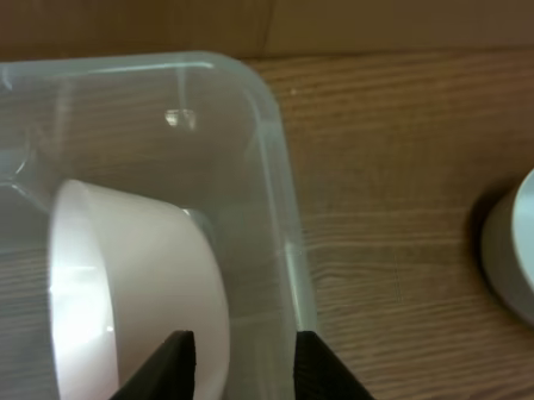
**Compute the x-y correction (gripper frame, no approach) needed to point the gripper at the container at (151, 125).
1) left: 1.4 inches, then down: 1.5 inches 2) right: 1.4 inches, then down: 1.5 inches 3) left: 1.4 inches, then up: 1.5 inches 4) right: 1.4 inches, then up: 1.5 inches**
3) left: 1.4 inches, then up: 1.5 inches

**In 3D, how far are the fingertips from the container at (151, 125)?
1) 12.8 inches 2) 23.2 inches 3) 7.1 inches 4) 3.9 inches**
4) 3.9 inches

